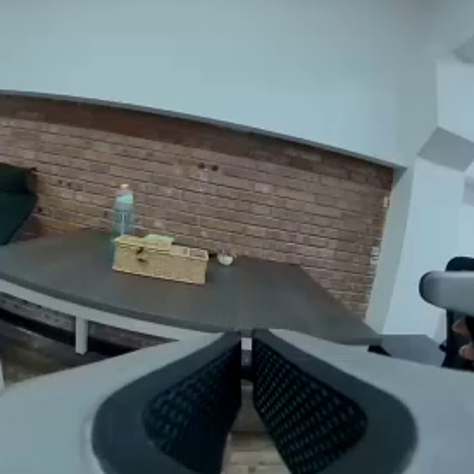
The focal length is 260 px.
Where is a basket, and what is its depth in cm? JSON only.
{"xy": [164, 261], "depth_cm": 82.0}
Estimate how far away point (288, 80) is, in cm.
130.0
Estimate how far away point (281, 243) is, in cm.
145.4
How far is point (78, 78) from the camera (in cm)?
116.4
